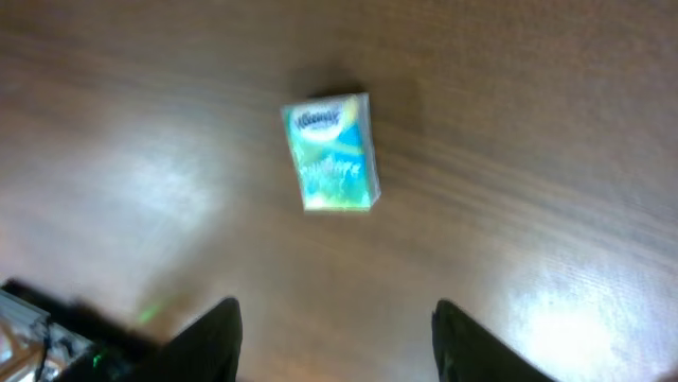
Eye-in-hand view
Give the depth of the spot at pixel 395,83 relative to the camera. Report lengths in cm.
22.5 centimetres
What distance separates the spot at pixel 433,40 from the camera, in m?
0.209 metres
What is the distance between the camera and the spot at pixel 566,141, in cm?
20.6 centimetres
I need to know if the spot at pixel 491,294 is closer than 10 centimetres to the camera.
No
